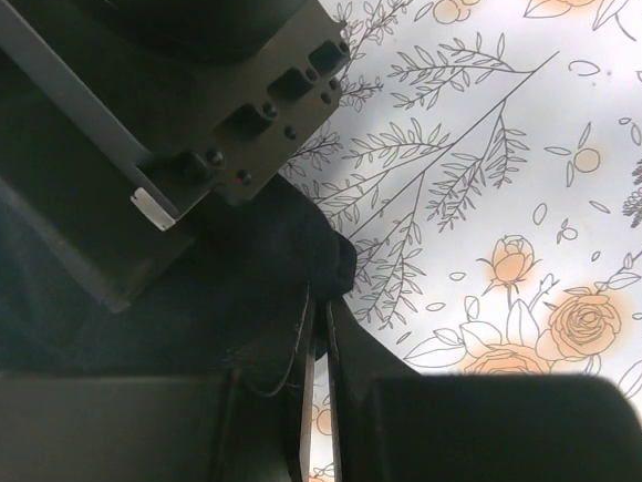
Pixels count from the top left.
From the camera, how far is the spot at (621, 2)? Use centimeters.
15 cm.
Now determine: the spot at (81, 297) or the spot at (83, 262), which is farther from the camera?
The spot at (81, 297).
Could you estimate how far the spot at (495, 318) is from the camera? Use centimeters.
18 cm.
Is the spot at (338, 136) less than 7 cm out from the lens? (yes/no)
No.
The spot at (314, 414) — depth? Use centimeters.
19 cm.
Is the spot at (359, 166) in excess of 10 cm from the lens? (yes/no)
Yes.
